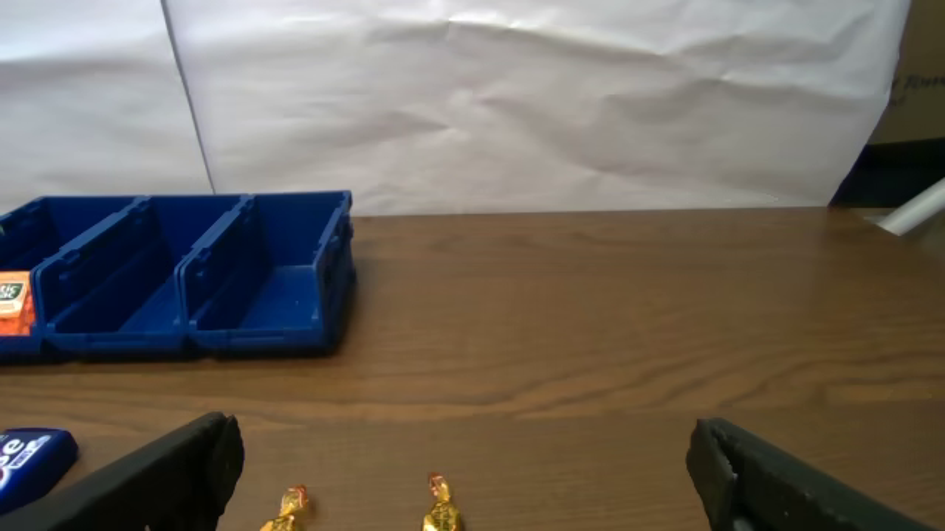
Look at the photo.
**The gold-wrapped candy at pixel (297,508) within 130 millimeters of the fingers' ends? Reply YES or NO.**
NO

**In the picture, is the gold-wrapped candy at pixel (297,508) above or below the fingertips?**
below

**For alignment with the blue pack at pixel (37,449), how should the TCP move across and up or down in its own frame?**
left by 0.248 meters, down by 0.145 meters

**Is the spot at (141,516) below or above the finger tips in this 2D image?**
below

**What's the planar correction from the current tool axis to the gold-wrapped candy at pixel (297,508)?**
left by 0.095 meters, down by 0.163 meters

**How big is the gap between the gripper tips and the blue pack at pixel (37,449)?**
0.310 meters

